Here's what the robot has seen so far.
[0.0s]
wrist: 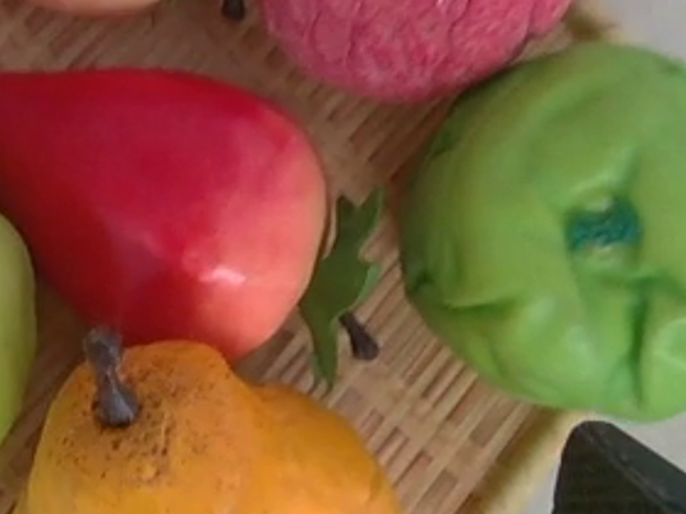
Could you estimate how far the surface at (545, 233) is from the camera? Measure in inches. 6.5 inches.
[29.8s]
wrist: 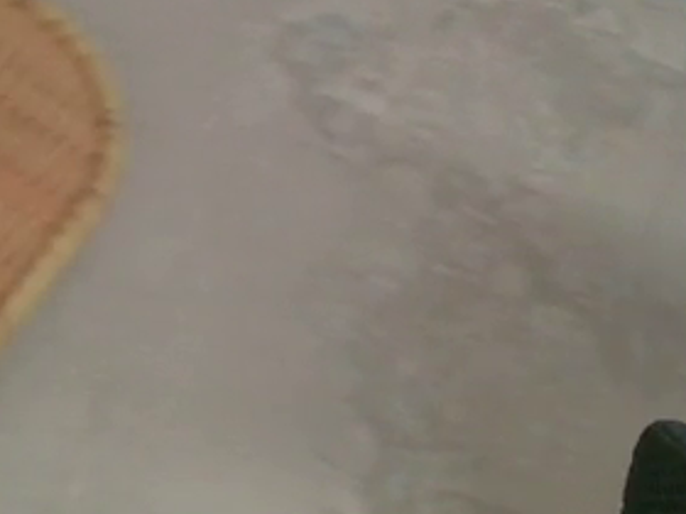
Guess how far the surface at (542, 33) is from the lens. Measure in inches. 21.3 inches.
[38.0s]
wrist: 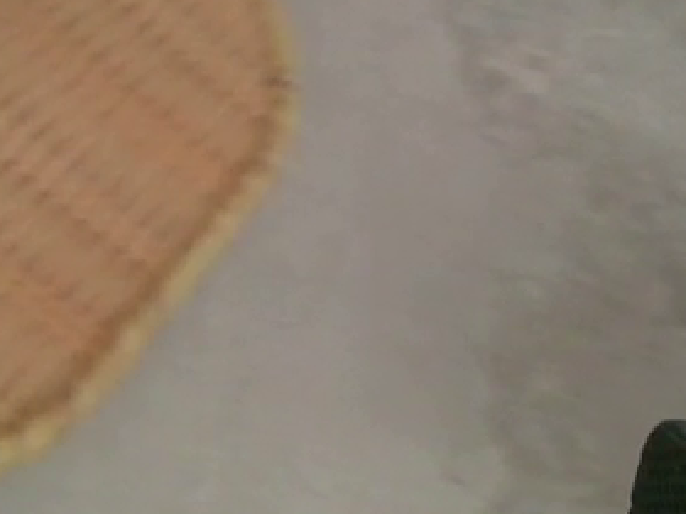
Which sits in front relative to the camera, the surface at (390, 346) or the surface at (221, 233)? The surface at (221, 233).
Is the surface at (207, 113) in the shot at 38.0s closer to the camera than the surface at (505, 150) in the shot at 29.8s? Yes.
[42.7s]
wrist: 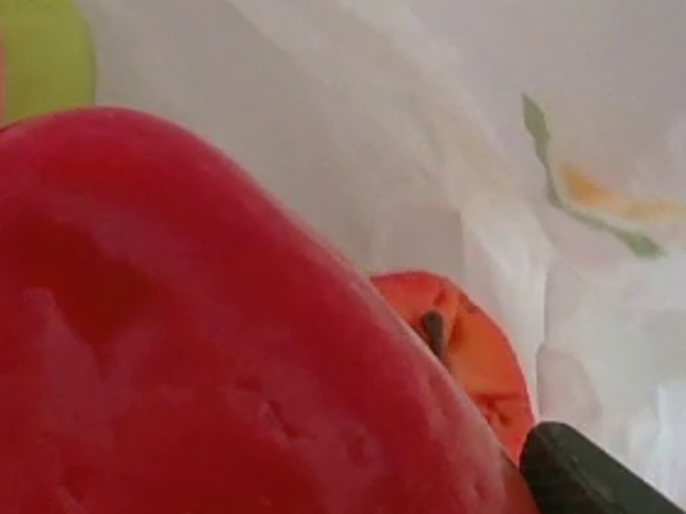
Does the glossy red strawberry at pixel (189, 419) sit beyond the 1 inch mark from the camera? Yes.
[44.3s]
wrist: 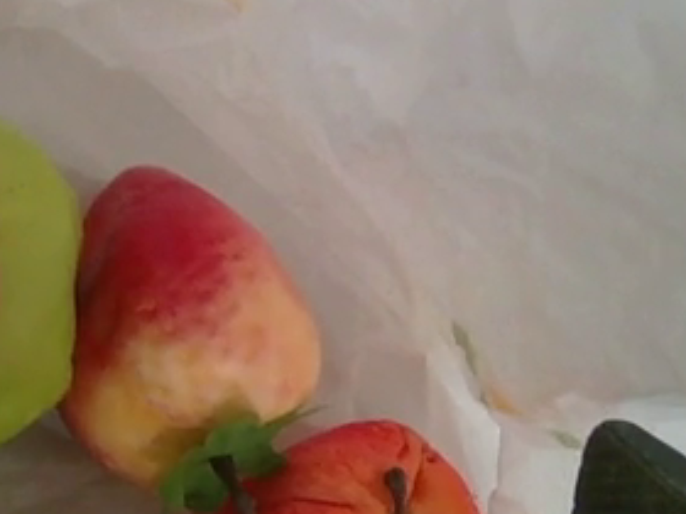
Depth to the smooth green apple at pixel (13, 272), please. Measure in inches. 7.1 inches.
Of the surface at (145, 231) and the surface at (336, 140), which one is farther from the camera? The surface at (336, 140).
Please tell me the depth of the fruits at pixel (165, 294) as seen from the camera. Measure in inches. 8.1 inches.
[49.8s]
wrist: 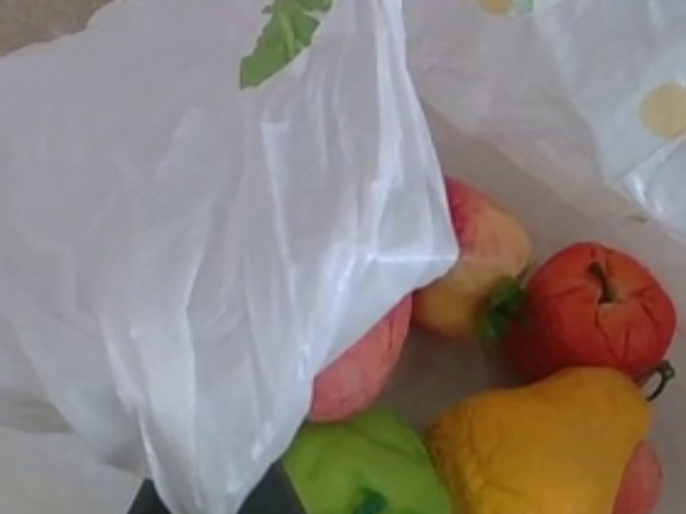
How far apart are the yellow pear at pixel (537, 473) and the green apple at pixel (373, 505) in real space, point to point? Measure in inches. 2.3 inches.
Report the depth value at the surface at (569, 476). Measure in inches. 13.1 inches.
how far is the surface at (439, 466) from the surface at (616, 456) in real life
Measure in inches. 2.4 inches.
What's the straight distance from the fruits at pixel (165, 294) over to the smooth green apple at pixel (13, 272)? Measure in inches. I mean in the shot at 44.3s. 1.4 inches.
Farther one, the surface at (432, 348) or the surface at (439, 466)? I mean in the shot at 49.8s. The surface at (432, 348).
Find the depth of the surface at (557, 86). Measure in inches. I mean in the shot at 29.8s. 20.9 inches.
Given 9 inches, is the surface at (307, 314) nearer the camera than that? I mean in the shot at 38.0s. No.
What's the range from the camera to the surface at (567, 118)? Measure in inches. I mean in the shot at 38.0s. 16.5 inches.
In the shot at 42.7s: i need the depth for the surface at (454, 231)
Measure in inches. 11.3 inches.
